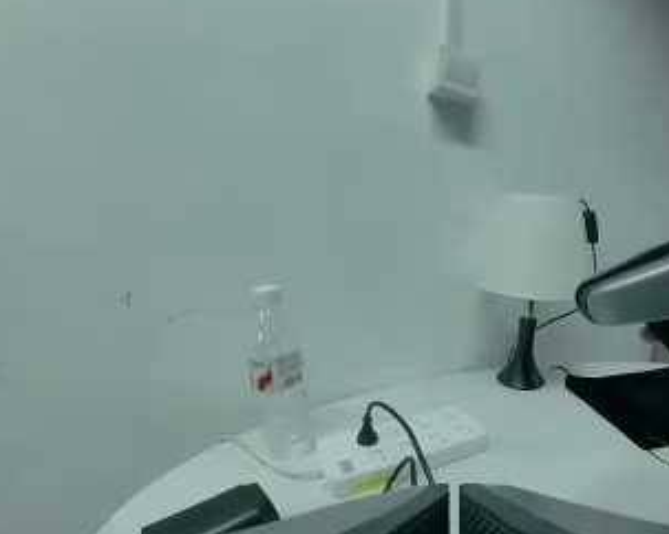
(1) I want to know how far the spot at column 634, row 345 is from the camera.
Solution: 770 millimetres
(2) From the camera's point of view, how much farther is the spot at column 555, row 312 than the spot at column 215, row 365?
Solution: 136 millimetres
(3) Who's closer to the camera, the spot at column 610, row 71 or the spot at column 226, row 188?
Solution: The spot at column 226, row 188
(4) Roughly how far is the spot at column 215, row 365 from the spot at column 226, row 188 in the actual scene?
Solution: 259 millimetres
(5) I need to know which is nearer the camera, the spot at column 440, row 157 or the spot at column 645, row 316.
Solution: The spot at column 645, row 316
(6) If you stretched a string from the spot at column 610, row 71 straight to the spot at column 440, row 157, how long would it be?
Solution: 627 millimetres
